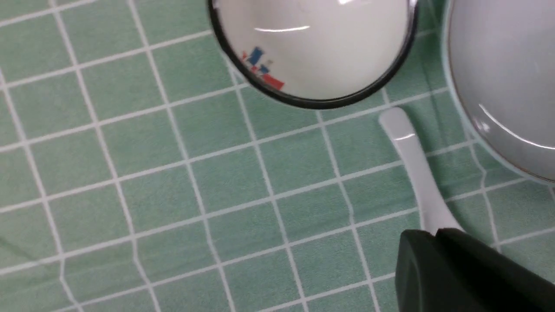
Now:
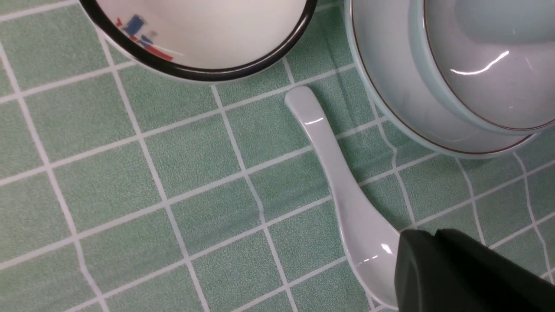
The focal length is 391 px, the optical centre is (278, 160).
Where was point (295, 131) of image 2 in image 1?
[387, 146]
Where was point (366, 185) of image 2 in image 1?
[453, 202]
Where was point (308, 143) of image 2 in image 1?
[398, 158]
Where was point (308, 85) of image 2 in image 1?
[401, 106]
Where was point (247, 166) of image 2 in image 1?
[341, 174]
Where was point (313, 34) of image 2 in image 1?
[413, 59]
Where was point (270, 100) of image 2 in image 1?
[365, 118]
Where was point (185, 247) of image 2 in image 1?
[286, 235]
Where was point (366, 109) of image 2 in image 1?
[458, 131]
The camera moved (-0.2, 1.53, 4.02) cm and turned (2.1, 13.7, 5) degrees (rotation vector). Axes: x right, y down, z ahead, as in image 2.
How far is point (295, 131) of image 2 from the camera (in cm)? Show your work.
In image 1: (387, 146)
Lens distortion: small
Without the rotation = (387, 146) rotated by (-2.1, -13.7, -5) degrees = (290, 156)
Parallax in y = 156 − 131 = 25 px
Pixels from centre = 156 − 160 = -4 px
Depth = (focal length × move down − pixels from centre × move ahead) ÷ parallax = (391 × 1.53 − (-4) × 4.02) ÷ 25 = (598.23 − (-16.08)) ÷ 25 = 614.31 ÷ 25 = 24.6 cm
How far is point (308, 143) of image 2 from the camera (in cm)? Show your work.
In image 1: (398, 158)
Lens distortion: small
Without the rotation = (398, 158) rotated by (-2.1, -13.7, -5) degrees = (301, 166)
Parallax in y = 166 − 143 = 23 px
Pixels from centre = 166 − 160 = 6 px
Depth = (focal length × move down − pixels from centre × move ahead) ÷ parallax = (391 × 1.53 − 6 × 4.02) ÷ 23 = (598.23 − 24.12) ÷ 23 = 574.11 ÷ 23 = 25.0 cm
